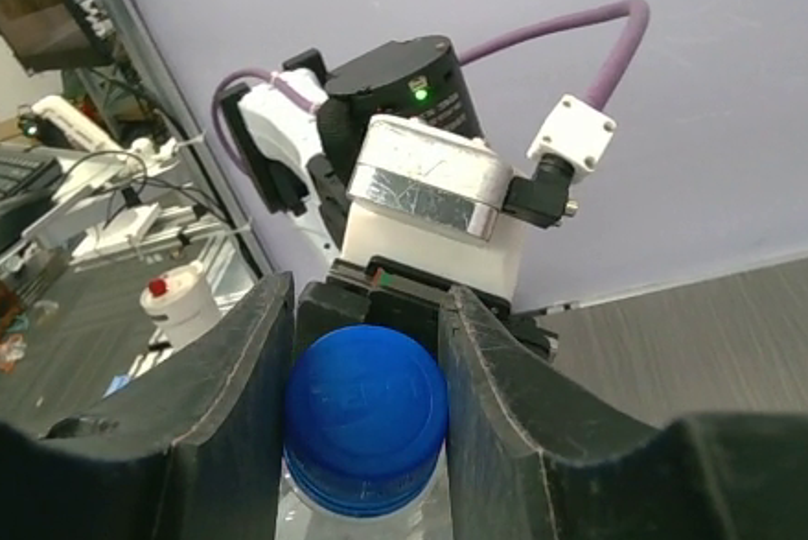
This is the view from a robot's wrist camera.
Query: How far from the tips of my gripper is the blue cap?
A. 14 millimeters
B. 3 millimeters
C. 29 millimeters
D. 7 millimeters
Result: C
